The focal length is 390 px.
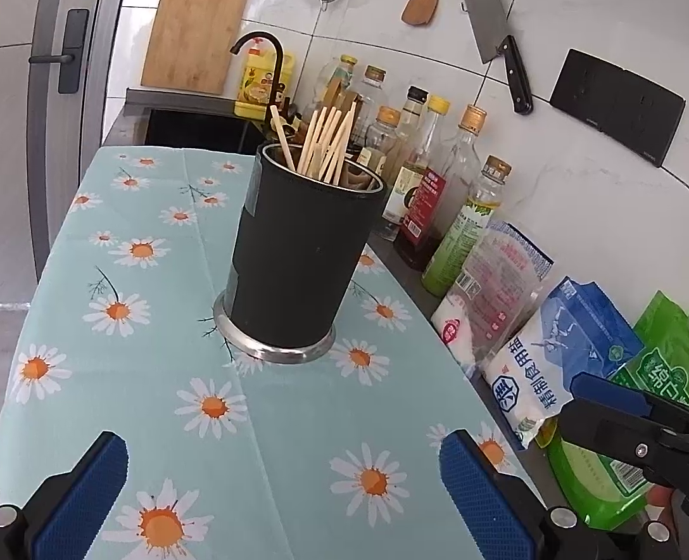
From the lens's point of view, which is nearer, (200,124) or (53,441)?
(53,441)

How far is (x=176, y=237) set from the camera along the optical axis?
1.432 ft

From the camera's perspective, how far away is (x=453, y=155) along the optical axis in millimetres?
516

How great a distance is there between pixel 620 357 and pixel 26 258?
165.8 cm

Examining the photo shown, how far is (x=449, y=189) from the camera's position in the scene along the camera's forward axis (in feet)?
1.73

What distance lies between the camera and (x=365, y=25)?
81.6 centimetres

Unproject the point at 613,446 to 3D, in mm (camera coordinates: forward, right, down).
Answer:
(116, 108, 59)

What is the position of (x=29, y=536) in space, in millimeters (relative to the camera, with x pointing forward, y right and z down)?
(46, -62, 50)

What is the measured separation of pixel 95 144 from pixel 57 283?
0.98 m

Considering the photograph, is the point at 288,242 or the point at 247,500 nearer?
the point at 247,500

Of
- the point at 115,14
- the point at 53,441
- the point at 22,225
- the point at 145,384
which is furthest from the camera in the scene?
the point at 22,225

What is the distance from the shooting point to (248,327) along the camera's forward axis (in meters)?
0.33

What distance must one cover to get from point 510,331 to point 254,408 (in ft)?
0.88

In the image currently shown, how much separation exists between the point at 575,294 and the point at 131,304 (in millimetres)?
439

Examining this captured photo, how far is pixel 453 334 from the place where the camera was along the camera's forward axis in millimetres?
429

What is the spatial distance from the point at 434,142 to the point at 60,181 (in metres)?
1.18

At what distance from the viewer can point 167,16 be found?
0.86 meters

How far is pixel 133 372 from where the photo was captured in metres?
0.26

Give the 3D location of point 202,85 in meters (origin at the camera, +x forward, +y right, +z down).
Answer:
(1.035, -0.406, -0.606)

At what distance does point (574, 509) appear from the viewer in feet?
0.98

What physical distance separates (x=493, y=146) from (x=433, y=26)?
296 mm

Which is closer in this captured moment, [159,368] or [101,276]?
[159,368]

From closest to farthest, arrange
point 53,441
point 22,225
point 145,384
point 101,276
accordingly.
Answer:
point 53,441
point 145,384
point 101,276
point 22,225
